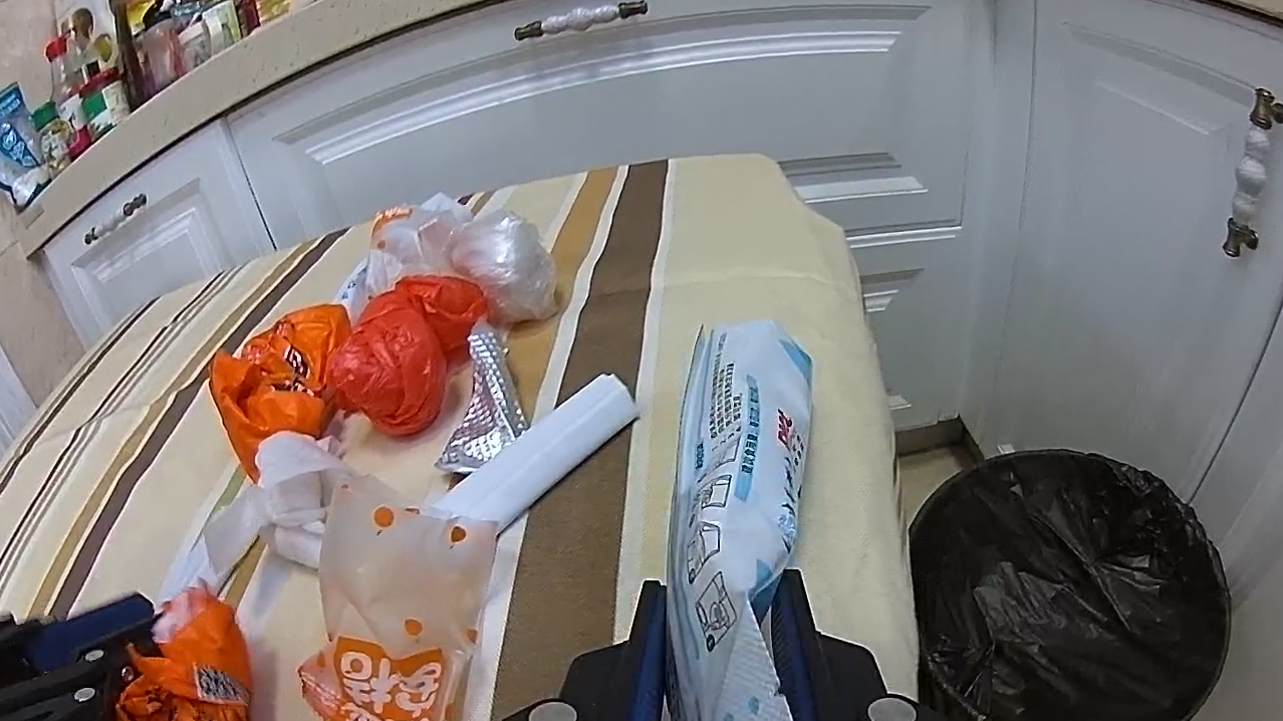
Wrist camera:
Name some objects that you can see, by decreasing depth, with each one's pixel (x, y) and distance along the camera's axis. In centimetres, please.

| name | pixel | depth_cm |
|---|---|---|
| clear plastic bag | [500, 250] | 22.9 |
| orange plastic bag | [451, 305] | 22.7 |
| orange plastic bag | [277, 382] | 20.4 |
| silver foil packet | [493, 417] | 19.3 |
| orange plastic bag | [391, 370] | 18.9 |
| white plastic roll | [503, 489] | 17.5 |

